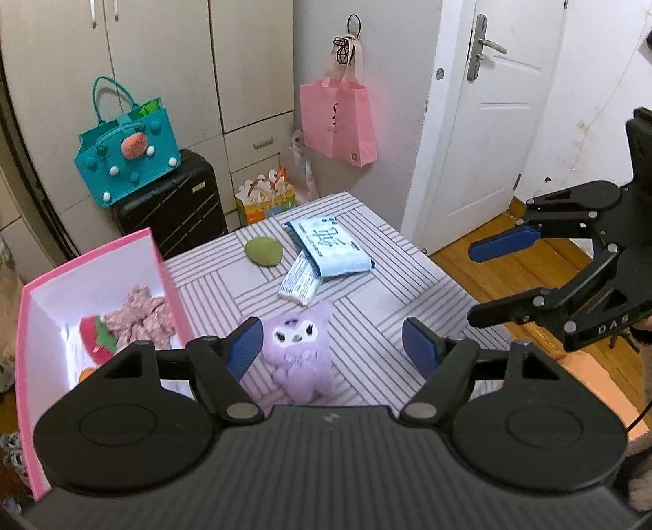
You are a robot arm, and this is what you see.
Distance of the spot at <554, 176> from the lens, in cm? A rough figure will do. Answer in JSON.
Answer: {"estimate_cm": 128}
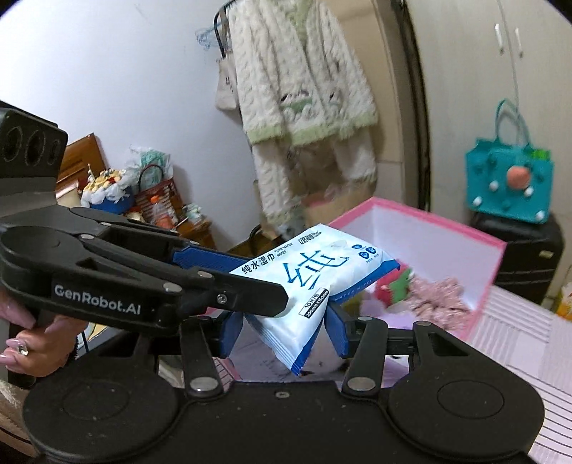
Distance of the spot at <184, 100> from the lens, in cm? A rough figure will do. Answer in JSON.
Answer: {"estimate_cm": 116}
